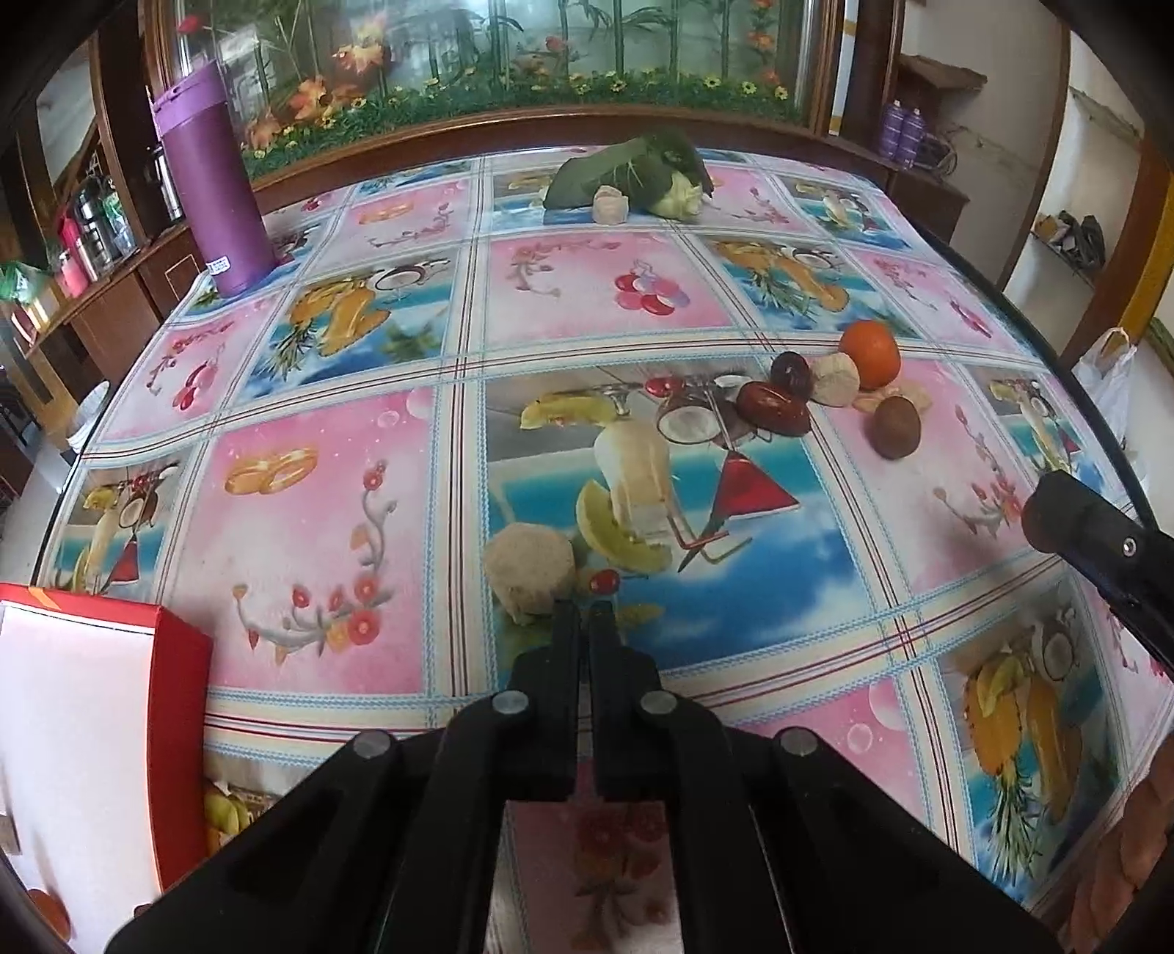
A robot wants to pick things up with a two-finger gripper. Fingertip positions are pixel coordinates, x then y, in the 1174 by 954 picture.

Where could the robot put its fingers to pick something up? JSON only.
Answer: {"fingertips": [[822, 414], [947, 459]]}

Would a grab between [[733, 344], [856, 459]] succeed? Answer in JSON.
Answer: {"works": true}

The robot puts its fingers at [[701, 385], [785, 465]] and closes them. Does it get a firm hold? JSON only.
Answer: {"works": false, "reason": "slips"}

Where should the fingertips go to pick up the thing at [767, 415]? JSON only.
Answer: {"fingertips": [[751, 359], [836, 435]]}

